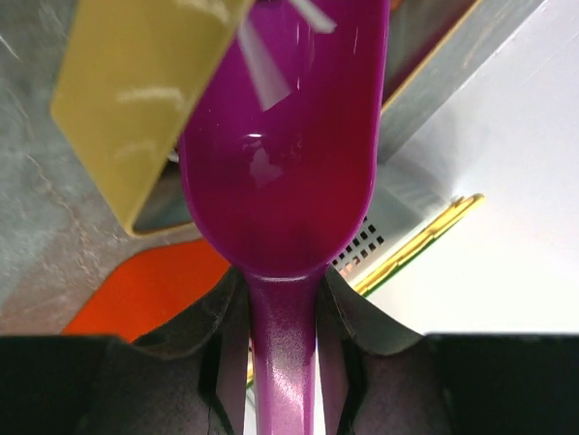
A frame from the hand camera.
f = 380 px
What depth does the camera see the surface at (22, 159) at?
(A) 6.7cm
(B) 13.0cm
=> B
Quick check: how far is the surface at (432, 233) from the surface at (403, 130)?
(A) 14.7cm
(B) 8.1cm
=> A
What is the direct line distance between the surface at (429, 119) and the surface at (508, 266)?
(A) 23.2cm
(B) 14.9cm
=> A
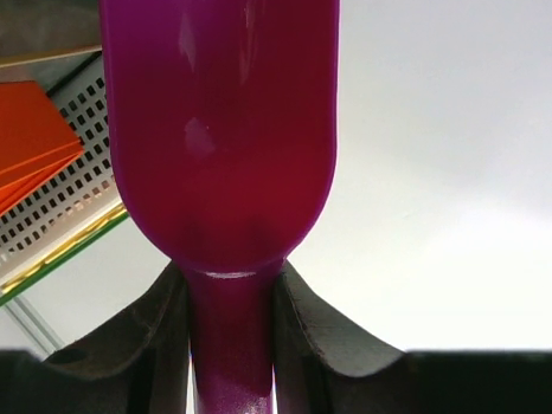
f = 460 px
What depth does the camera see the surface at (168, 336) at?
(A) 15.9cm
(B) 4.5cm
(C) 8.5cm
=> C
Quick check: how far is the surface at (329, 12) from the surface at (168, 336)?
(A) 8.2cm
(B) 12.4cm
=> A
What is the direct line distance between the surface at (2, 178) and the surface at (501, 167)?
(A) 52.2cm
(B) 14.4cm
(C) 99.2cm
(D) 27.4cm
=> A
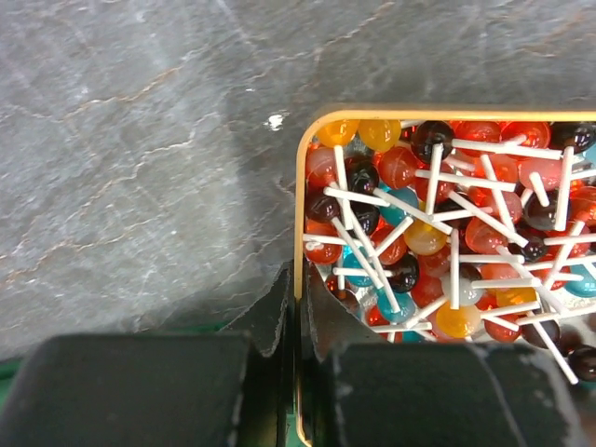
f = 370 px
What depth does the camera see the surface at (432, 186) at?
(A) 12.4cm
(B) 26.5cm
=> A
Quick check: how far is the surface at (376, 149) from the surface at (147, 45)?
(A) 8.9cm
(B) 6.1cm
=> A
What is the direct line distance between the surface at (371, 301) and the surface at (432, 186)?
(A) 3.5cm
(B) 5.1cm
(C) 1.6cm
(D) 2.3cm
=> B
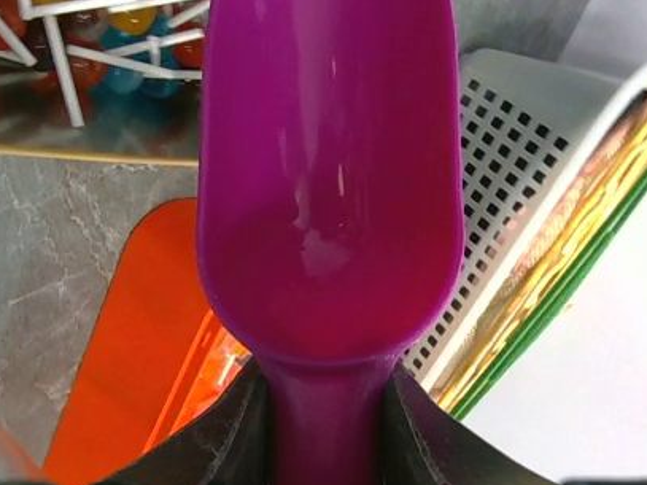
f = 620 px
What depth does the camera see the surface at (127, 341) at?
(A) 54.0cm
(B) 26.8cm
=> B
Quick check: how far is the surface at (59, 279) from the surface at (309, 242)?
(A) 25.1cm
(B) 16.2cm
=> B
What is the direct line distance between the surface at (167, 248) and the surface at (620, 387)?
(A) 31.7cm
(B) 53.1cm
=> B
